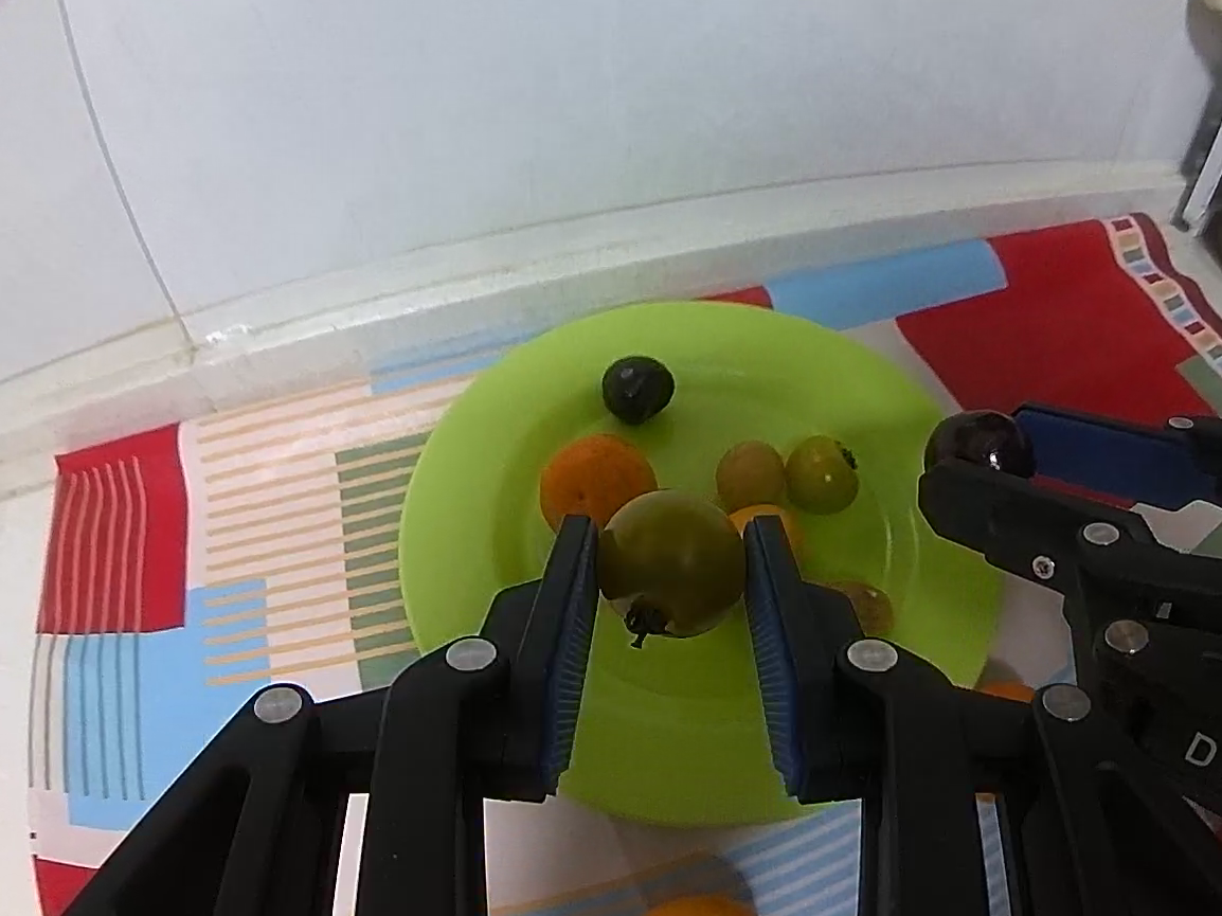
grip width for the green fruit near 822,473 - 0.026 m
the smaller orange near 598,473 depth (from camera) - 0.210 m
further back: the green plate or the green fruit near 822,473 - the green fruit
